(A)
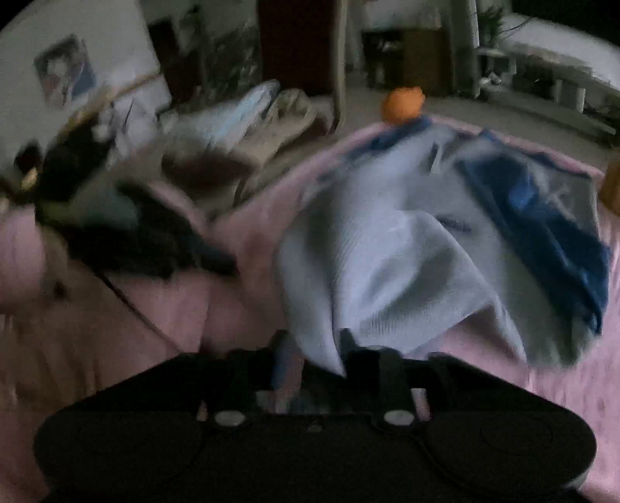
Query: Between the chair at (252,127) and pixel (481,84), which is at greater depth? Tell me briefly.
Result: I think pixel (481,84).
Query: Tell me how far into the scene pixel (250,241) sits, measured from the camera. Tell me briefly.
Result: Around 395 mm.
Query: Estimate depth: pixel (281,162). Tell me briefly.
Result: Close to 554 mm.
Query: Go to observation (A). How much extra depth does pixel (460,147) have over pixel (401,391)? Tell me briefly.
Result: Roughly 405 mm farther from the camera.
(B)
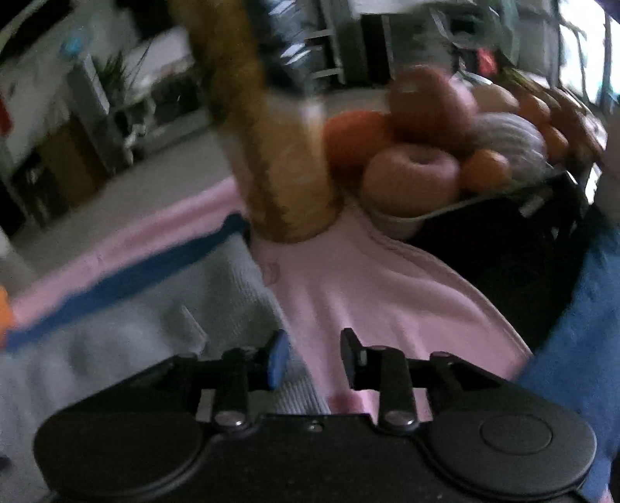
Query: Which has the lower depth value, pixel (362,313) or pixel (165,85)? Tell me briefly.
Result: Pixel (362,313) is the nearer one.
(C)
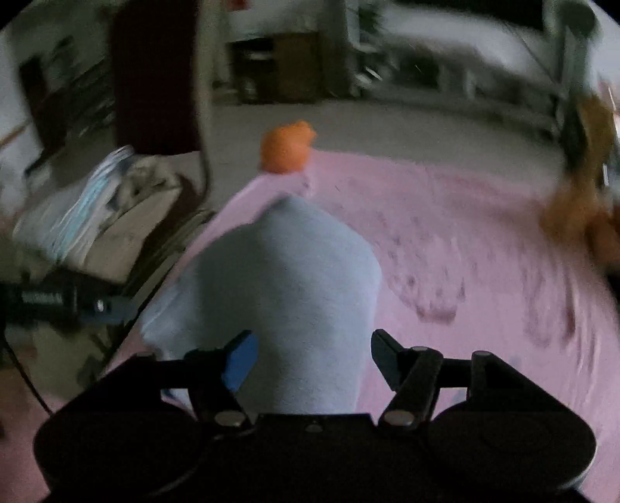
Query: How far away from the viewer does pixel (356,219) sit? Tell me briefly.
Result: 440 mm, roughly.
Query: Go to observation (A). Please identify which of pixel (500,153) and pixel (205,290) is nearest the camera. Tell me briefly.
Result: That's pixel (205,290).
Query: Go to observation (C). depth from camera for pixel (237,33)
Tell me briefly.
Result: Its depth is about 1944 mm.
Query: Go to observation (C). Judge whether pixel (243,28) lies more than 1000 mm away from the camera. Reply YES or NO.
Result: YES
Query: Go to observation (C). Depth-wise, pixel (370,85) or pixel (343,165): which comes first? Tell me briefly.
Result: pixel (343,165)
